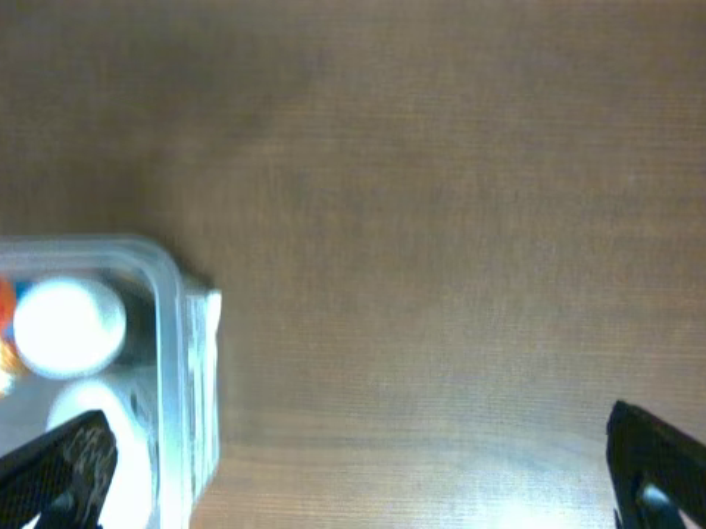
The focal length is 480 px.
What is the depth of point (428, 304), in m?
0.274
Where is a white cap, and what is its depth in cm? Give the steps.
Location: (69, 321)
Opposite edges: (69, 278), (69, 376)
Apparent size = 376 − 278 = 98 px
True size ≈ 3.4 cm
Distance from the camera = focal length × true size / apparent size = 480 × 3.4 / 98 = 16.7 cm
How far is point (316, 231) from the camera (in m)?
0.276
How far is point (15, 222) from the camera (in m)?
0.276
